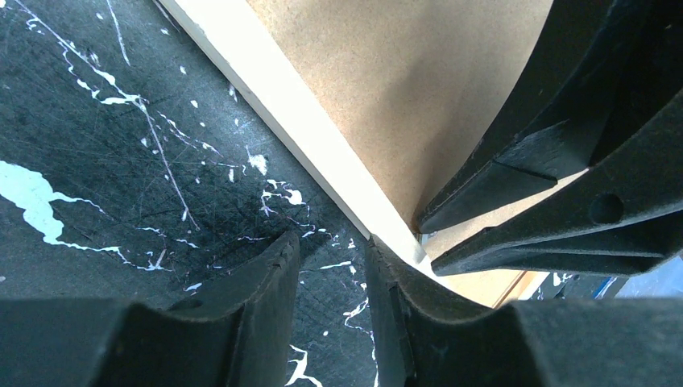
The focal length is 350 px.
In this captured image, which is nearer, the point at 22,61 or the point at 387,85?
the point at 22,61

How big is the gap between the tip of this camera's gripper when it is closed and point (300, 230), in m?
0.013

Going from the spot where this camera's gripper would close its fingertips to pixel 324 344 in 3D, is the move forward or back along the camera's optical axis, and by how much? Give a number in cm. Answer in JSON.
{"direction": "forward", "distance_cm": 3.6}

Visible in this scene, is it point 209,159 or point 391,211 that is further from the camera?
point 391,211

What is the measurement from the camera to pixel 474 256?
5.35 inches

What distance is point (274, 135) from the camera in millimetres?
129

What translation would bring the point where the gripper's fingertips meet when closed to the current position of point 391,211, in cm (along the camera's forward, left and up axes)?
(-0.1, -2.6, 1.1)

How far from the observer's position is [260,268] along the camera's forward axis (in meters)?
0.101

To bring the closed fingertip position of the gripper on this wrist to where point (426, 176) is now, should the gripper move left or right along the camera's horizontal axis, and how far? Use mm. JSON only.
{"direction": "right", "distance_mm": 46}

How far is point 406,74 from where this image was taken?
139 millimetres

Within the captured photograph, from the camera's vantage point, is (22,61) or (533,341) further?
(22,61)

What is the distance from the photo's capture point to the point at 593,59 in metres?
0.096

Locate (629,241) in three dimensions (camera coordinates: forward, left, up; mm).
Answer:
(116, -100, -15)

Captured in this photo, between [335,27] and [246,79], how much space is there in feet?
0.126

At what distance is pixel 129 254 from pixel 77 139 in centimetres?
4.1

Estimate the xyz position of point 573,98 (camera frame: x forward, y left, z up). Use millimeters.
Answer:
(109, -76, 31)

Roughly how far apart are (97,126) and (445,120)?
0.443ft

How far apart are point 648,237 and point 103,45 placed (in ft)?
0.585

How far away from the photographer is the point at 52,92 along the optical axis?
93mm

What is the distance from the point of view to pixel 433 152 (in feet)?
0.534

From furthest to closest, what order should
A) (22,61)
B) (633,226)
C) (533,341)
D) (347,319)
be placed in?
1. (347,319)
2. (633,226)
3. (22,61)
4. (533,341)

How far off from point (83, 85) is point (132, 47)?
1.7cm

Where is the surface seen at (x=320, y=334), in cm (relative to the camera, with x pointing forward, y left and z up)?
(18.1, 0.7, -7.1)

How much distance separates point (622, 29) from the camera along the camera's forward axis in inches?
3.54

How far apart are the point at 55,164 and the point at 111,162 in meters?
0.014

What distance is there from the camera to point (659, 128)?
0.257ft

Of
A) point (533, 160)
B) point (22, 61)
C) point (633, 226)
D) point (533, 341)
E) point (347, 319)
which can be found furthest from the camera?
point (347, 319)
